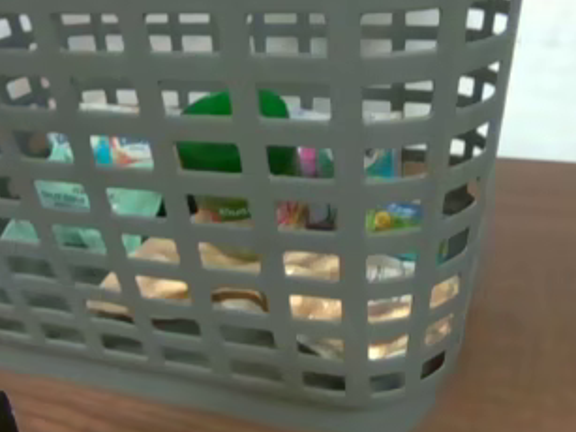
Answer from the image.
range the surface at x=256, y=295 to the surface at x=368, y=427 (centimetres): 9.5
deeper of the surface at x=158, y=151 and the surface at x=136, y=256: surface at x=136, y=256
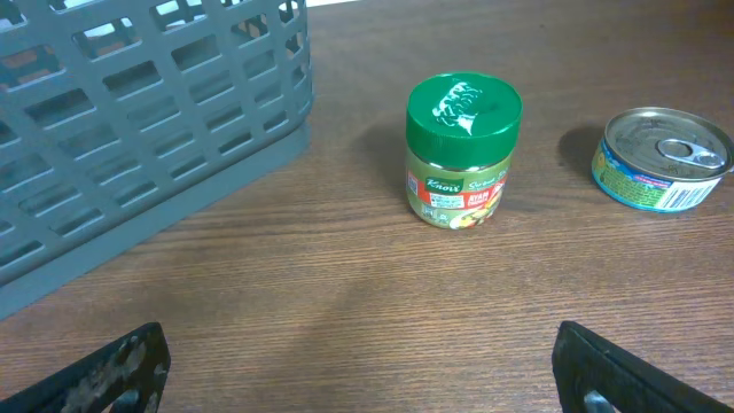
range the surface at x=356, y=211 to the surface at x=34, y=96 (centimetres): 19.5
deeper of the surface at x=474, y=76 and the surface at x=356, y=211: surface at x=356, y=211
